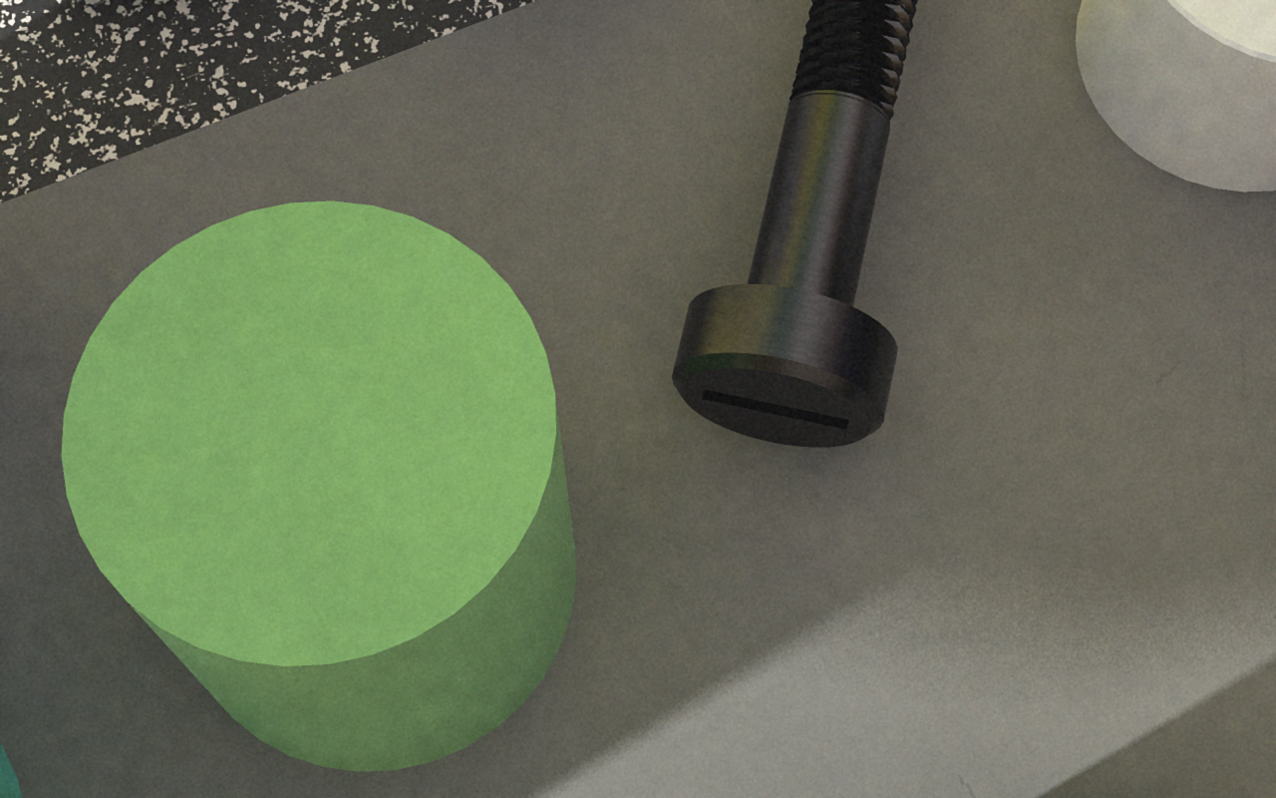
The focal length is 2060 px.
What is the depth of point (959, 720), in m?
0.289
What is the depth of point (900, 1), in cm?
30.8
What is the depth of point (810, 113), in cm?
29.8
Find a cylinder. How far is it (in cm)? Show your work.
Pixel: (330, 480)
Edges: (164, 641), (525, 312)
Apparent span = √((525 - 164)² + (641 - 312)²) = 488 px
Actual span ≈ 5.6 cm
Depth = focal length · actual span / apparent span = 2060 · 5.6 / 488 = 23.6 cm
